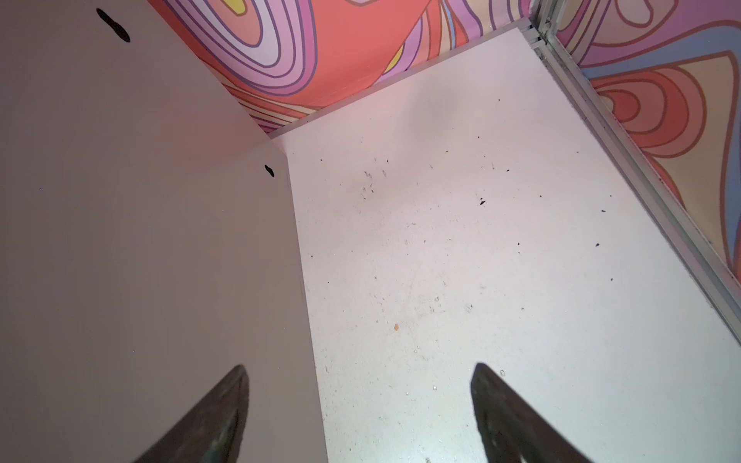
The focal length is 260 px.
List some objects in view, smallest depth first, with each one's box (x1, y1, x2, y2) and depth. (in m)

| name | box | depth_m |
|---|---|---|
| white panel | [0, 0, 326, 463] | 0.190 |
| white panel | [276, 30, 741, 463] | 0.365 |
| colorful patterned panel | [149, 0, 531, 133] | 0.446 |

